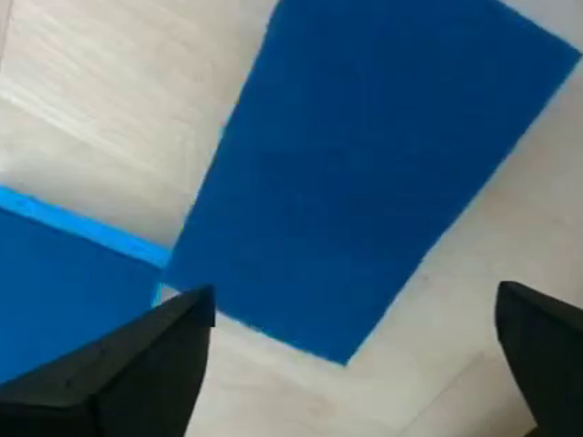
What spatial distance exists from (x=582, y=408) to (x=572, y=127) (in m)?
0.07

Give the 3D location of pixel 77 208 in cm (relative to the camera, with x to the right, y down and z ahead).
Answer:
(-6.5, -0.3, 13.9)

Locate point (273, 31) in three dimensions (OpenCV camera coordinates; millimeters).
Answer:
(-4, -41, 100)

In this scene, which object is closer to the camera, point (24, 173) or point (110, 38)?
point (110, 38)

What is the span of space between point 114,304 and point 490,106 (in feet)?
0.39

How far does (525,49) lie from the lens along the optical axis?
96 millimetres

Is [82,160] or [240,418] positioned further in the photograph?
[240,418]

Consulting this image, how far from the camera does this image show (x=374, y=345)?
0.481 ft

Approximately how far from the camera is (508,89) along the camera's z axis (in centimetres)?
10.0

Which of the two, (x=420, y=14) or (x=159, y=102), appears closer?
(x=420, y=14)

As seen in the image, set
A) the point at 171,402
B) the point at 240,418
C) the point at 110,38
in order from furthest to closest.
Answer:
the point at 240,418, the point at 110,38, the point at 171,402

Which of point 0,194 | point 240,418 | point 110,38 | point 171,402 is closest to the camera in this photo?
point 171,402

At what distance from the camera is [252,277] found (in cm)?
13.0

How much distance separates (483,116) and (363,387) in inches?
3.95

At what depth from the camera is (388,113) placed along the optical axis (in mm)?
106

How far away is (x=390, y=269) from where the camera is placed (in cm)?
12.4

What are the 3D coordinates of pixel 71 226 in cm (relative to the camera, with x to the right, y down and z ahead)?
(-6.5, 0.2, 13.4)

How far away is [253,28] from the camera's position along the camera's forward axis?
0.11m

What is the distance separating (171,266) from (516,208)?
0.320 feet

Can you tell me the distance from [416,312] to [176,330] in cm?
8.3

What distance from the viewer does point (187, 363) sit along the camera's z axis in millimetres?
88

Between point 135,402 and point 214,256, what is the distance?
0.06 m

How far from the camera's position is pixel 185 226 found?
12.4 cm
